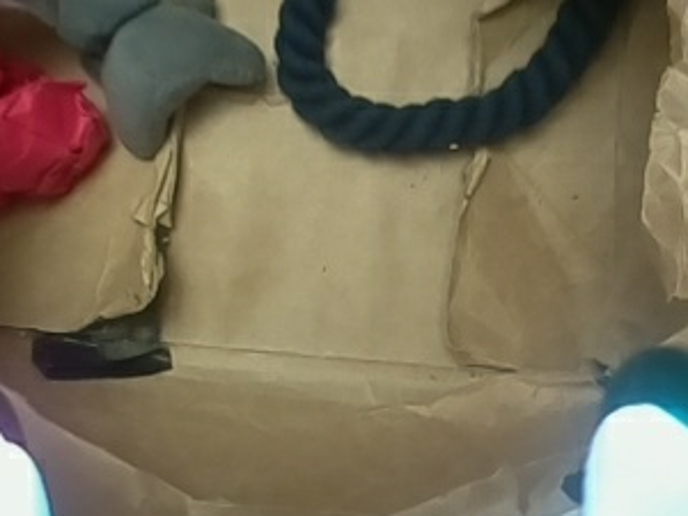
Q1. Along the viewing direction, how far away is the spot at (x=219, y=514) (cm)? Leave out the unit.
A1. 19.4

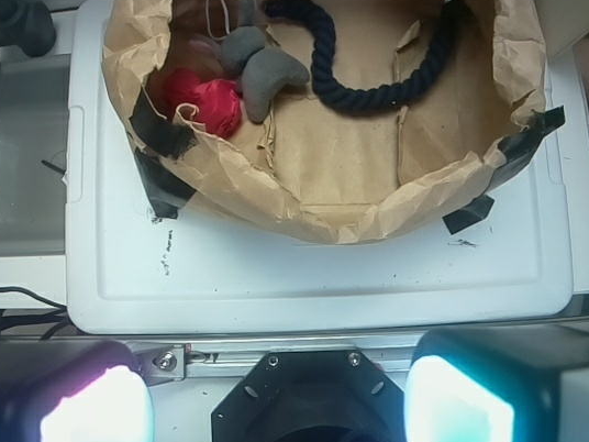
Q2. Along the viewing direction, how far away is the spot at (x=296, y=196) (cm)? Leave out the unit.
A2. 29.7

